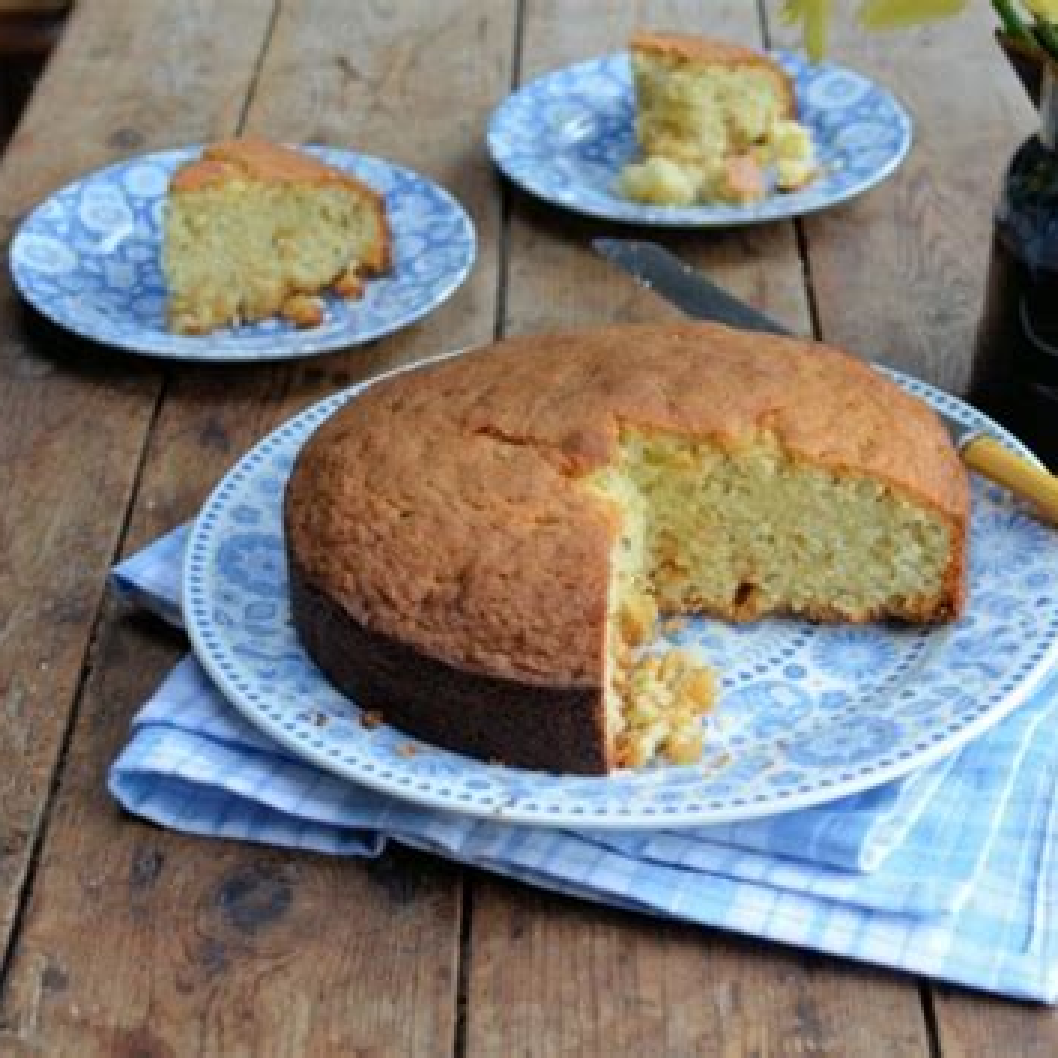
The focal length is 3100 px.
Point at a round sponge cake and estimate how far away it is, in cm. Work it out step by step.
Location: (608, 527)
Endpoints: (291, 587), (954, 461)
Size in pixels = sqrt((954 - 291)**2 + (587 - 461)**2) = 675 px
True size ~ 20.7 cm
Distance = focal length * true size / size in pixels = 3100 * 20.7 / 675 = 95.1 cm
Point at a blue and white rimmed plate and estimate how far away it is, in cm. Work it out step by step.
Location: (766, 670)
Endpoints: (201, 661), (1035, 679)
Size in pixels = sqrt((1035 - 201)**2 + (679 - 661)**2) = 834 px
True size ~ 24.9 cm
Distance = focal length * true size / size in pixels = 3100 * 24.9 / 834 = 92.6 cm
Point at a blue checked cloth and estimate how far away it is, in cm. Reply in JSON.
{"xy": [763, 877], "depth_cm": 86.5}
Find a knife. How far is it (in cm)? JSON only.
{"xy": [969, 443], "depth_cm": 101.2}
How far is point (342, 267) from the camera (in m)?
1.18
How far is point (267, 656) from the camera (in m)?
0.93
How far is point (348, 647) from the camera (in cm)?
89.9
